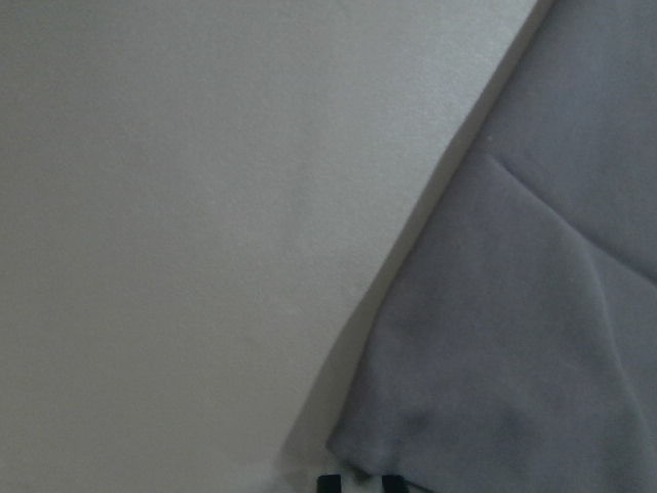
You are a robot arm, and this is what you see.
(1) Compute the depth of the surface at (359,154) in camera coordinates. Report lengths in centimetres.
Solution: 16.2 centimeters.
(2) please estimate depth for the surface at (369,450)
Report lengths in centimetres.
Solution: 15.8 centimeters.
(3) Need depth of the surface at (528,379) from the camera. Report lengths in centimetres.
Solution: 17.6 centimeters.
(4) Judge whether the surface at (284,348) lies more than 30 centimeters away from the camera.
Solution: No.
(5) I'd like the distance from the camera to the surface at (418,253). Report lengths in centimetres.
Solution: 16.9 centimeters.
(6) Find the distance between the surface at (85,254) and the camera. Report lengths in centimetres.
Solution: 13.8 centimeters.
(7) What's the length of the vector from the surface at (99,278) to the surface at (418,253)? Report lengths in centimetres.
Solution: 10.3 centimeters.
(8) How far do you reckon the surface at (528,379) is from the surface at (284,348)? Report lengths in centimetres.
Solution: 9.1 centimeters.
